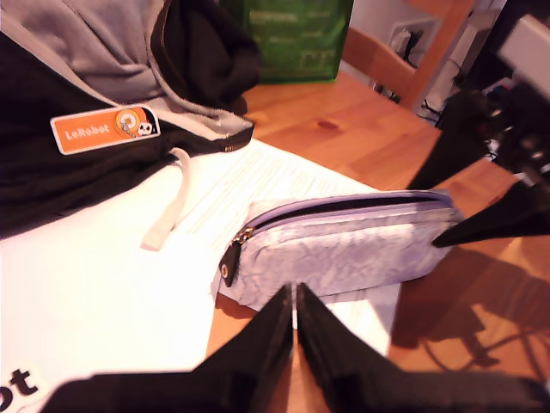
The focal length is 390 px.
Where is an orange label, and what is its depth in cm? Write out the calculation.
Position in the image: (104, 128)
Opposite edges: (55, 137), (157, 119)
Size in the image = sqrt((157 - 55)^2 + (137 - 119)^2) = 104 px
Real size ≈ 10.0 cm
Depth = focal length * real size / size in the image = 390 * 10.0 / 104 = 37.5 cm
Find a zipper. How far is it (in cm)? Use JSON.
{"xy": [344, 207], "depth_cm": 26.9}
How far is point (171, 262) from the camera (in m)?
0.315
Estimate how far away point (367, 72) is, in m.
0.725
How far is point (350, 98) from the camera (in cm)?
59.6
